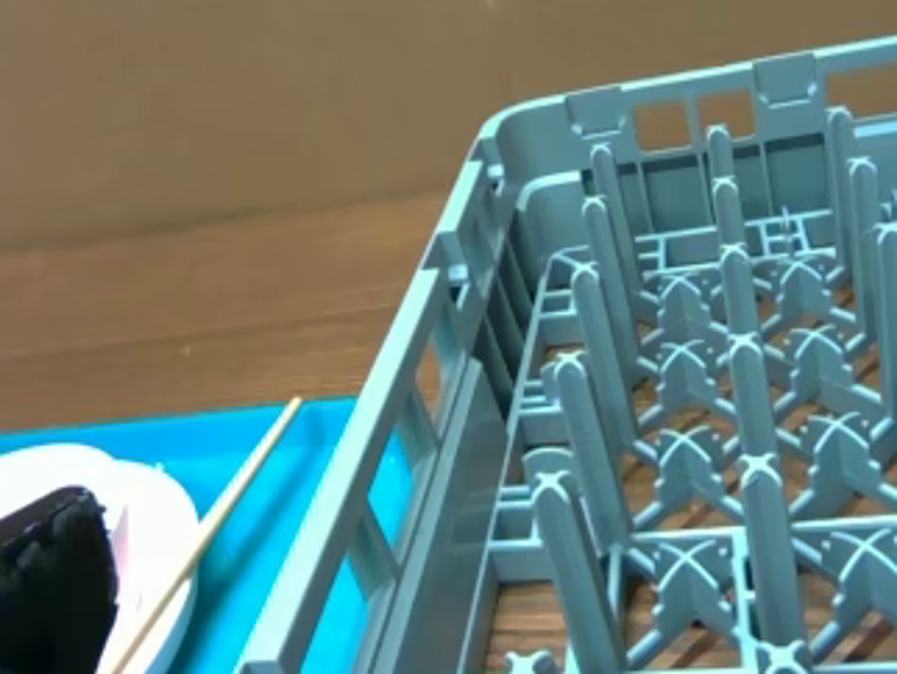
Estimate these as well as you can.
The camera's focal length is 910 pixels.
(1) From which side should air be blown at the grey dish rack at (703, 304) to move it away from the photo's middle, right or left?
Solution: left
(2) Coming at the stick at (271, 438) from the side opposite the gripper: is that from the left or right in the image?
Solution: left
(3) Suppose the grey dish rack at (703, 304) gets flicked horizontally so it leaves the picture as soon as possible. Does it go left or right?
Solution: right
